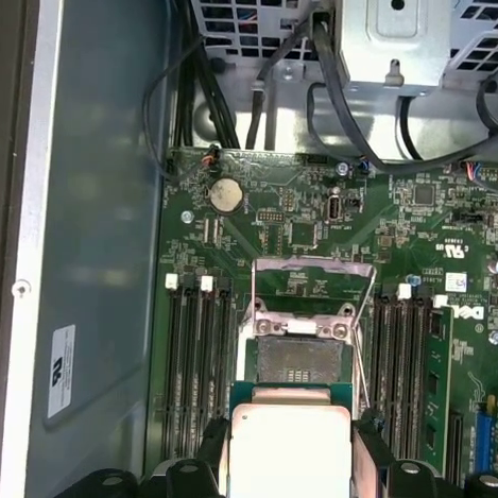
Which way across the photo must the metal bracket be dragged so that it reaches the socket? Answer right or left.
left
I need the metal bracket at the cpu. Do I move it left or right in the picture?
left
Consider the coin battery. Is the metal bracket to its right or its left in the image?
right
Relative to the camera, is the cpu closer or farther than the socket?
closer
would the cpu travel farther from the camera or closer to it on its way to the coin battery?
farther
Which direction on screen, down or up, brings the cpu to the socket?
up
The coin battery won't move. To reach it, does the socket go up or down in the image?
up
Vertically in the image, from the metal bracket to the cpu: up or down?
down
